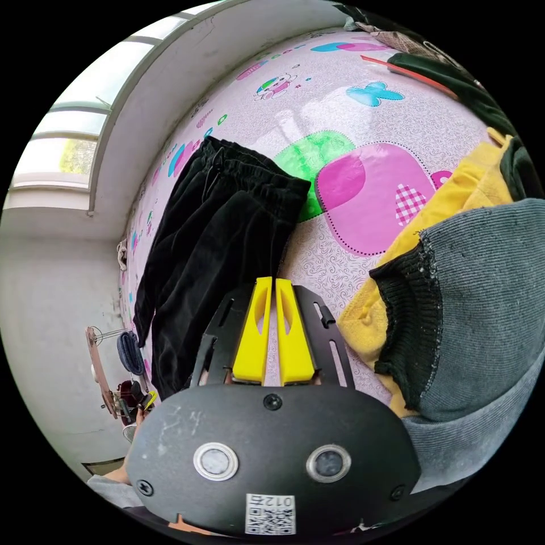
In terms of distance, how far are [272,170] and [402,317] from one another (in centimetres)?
33.4

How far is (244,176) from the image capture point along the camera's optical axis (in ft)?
0.98

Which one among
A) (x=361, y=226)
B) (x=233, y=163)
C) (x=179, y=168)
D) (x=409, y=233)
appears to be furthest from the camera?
(x=179, y=168)

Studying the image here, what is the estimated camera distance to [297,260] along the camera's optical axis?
0.28 m

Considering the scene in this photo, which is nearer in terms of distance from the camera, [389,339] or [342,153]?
[389,339]

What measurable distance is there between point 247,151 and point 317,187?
8.54 inches

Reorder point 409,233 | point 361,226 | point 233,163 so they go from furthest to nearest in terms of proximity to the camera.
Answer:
point 233,163 → point 361,226 → point 409,233

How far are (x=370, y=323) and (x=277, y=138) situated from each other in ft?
1.44

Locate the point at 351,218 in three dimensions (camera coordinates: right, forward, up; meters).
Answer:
(0.126, 0.228, 0.095)

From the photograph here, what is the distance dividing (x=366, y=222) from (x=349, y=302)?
0.13 m

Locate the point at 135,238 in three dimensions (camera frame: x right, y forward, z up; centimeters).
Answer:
(-124.2, 111.5, 36.3)

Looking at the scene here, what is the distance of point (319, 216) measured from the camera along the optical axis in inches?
10.10

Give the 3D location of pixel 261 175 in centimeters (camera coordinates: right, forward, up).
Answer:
(-2.0, 27.7, 20.1)

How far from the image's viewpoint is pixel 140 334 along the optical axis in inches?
33.66

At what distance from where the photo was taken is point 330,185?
0.24 metres

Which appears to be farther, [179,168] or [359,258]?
[179,168]

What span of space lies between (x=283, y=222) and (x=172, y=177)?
835mm

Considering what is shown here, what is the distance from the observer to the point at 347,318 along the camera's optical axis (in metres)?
0.22

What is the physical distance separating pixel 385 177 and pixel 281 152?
229 mm

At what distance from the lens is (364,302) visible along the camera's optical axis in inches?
8.08

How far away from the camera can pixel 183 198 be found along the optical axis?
0.40 m

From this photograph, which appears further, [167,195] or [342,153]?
[167,195]

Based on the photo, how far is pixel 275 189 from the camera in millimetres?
261
